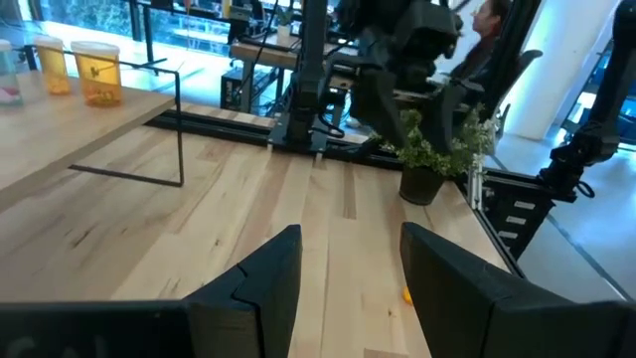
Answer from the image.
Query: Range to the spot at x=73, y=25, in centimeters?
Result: Looks like 386.4 centimeters.
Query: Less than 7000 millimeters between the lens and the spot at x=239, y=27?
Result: Yes
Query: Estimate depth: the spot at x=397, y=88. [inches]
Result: Approximately 13.6 inches.
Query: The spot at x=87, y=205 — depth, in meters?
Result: It's about 0.441 meters away.
